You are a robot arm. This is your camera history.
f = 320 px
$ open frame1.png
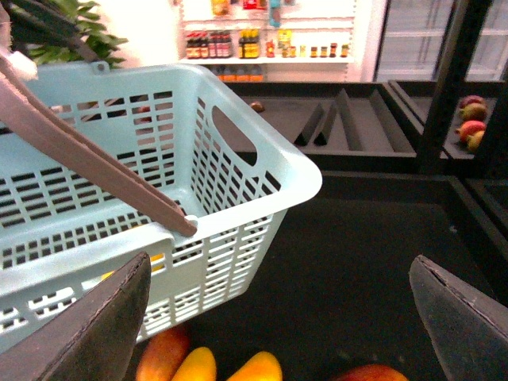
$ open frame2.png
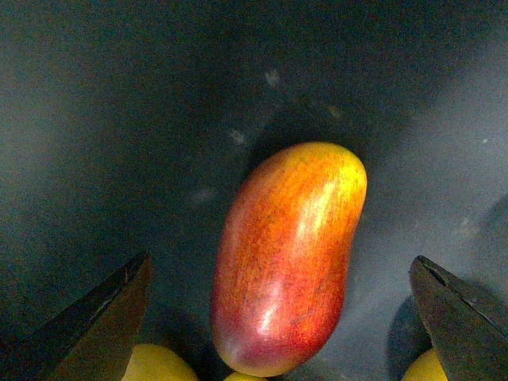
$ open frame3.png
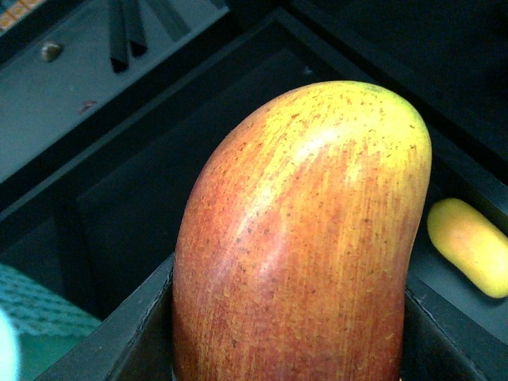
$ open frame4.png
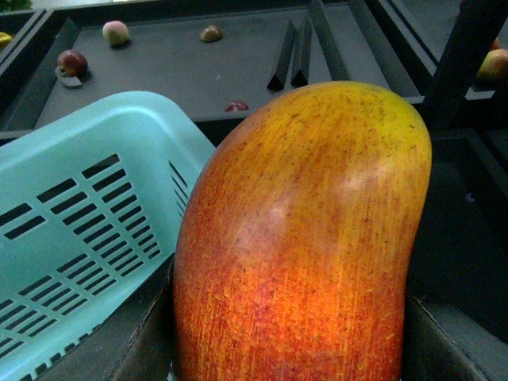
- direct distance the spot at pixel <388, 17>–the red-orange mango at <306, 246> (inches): 43.8
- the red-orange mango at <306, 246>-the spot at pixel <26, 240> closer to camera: red-orange mango at <306, 246>
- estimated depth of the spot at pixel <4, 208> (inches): 7.3
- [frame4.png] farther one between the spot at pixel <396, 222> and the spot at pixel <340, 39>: spot at pixel <340, 39>
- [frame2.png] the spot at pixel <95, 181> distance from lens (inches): 9.7
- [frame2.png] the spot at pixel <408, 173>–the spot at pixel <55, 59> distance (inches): 10.7
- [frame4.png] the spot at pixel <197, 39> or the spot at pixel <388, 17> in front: spot at pixel <388, 17>
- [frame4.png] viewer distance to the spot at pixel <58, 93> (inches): 37.2
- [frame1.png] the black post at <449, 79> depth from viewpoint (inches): 25.6
